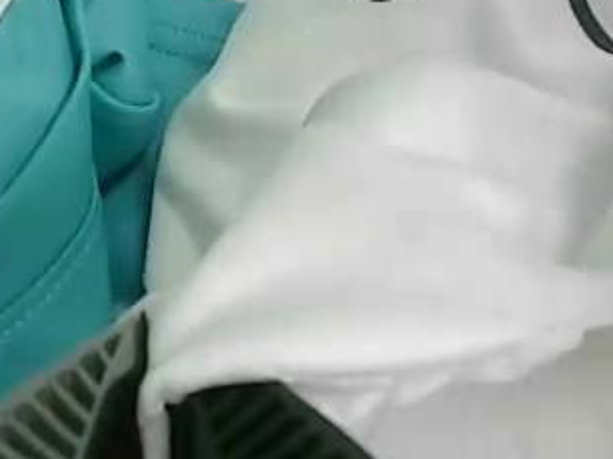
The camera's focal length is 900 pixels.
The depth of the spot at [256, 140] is 19 centimetres.
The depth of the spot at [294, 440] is 11 centimetres.
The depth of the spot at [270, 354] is 12 centimetres.
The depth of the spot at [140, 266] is 21 centimetres.
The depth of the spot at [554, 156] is 18 centimetres.
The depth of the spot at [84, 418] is 10 centimetres.
